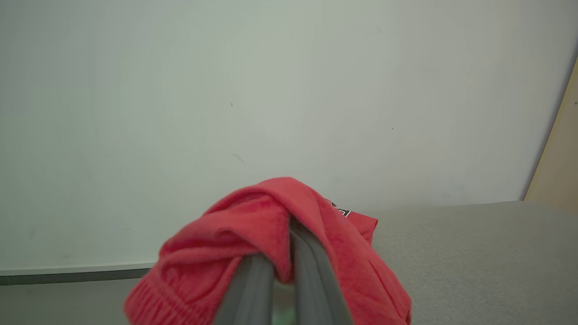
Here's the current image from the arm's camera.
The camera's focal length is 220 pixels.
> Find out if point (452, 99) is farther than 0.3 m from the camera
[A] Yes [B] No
[A] Yes
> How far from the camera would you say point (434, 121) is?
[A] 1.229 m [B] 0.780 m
[B] 0.780 m
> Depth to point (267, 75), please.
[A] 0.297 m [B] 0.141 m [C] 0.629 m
[C] 0.629 m
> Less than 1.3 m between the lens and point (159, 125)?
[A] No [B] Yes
[B] Yes
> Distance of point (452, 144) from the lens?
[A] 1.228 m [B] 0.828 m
[B] 0.828 m
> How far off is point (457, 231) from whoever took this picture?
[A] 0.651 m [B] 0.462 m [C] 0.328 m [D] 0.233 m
[B] 0.462 m
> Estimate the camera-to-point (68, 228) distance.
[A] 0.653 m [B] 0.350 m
[A] 0.653 m
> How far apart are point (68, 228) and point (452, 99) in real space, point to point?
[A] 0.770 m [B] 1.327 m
[B] 1.327 m
